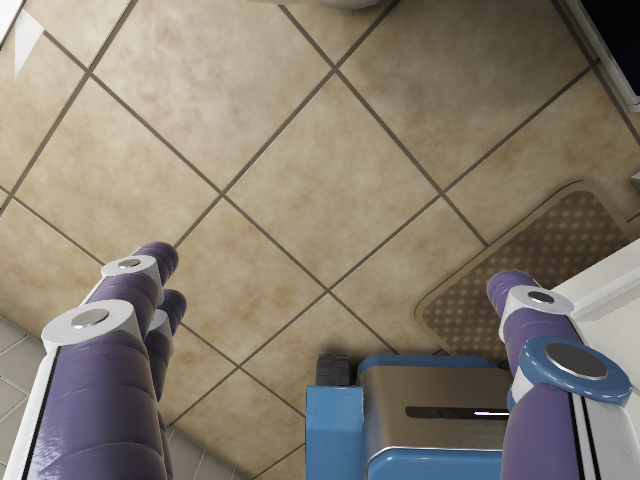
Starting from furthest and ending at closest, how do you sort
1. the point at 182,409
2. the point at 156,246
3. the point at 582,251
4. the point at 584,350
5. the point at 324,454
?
1. the point at 182,409
2. the point at 582,251
3. the point at 324,454
4. the point at 156,246
5. the point at 584,350

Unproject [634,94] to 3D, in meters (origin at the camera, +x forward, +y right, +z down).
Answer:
(0.474, 0.517, -0.239)

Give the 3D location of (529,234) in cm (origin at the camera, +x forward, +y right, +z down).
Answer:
(56.5, 41.0, -1.1)

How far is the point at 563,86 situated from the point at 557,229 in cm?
25.5

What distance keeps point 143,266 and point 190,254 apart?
553 mm

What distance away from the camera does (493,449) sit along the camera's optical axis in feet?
1.40

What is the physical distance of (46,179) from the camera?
1.840ft

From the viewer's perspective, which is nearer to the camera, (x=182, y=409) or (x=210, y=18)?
(x=210, y=18)

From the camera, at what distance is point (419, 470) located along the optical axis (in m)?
0.42

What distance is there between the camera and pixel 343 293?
2.065 feet

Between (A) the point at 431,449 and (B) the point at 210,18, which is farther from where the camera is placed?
(B) the point at 210,18

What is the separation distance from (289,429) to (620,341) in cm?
72.2

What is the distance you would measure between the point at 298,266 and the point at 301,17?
43.9 centimetres

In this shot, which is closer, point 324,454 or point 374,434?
point 374,434

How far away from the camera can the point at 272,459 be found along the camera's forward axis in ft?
2.67

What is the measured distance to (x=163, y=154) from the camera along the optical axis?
0.54m

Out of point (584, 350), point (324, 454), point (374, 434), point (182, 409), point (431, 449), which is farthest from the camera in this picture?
point (182, 409)

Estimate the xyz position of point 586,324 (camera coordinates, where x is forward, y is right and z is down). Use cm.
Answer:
(41.1, 38.0, 12.0)

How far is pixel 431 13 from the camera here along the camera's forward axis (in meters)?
0.46

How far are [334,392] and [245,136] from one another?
1.607ft

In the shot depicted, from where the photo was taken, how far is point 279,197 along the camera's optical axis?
1.843ft

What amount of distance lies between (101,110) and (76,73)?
0.07 m

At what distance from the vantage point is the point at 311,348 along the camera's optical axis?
2.235ft
